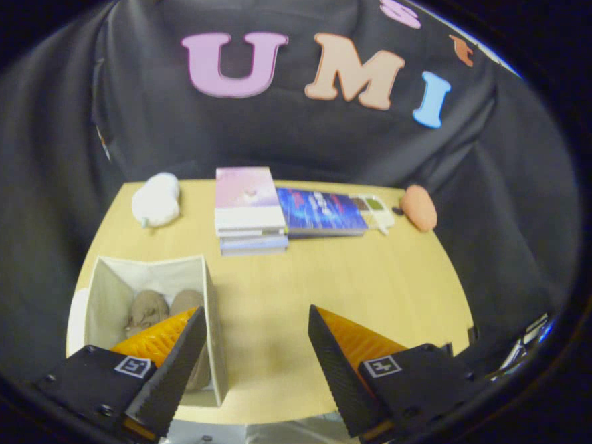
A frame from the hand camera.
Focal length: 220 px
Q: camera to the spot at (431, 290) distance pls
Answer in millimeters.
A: 519 mm
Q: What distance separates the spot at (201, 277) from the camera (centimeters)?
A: 32.3 cm
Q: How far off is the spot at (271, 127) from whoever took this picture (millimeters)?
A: 703 mm
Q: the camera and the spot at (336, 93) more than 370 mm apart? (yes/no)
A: yes
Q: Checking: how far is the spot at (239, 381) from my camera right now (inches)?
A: 11.0 in
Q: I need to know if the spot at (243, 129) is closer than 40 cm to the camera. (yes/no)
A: no
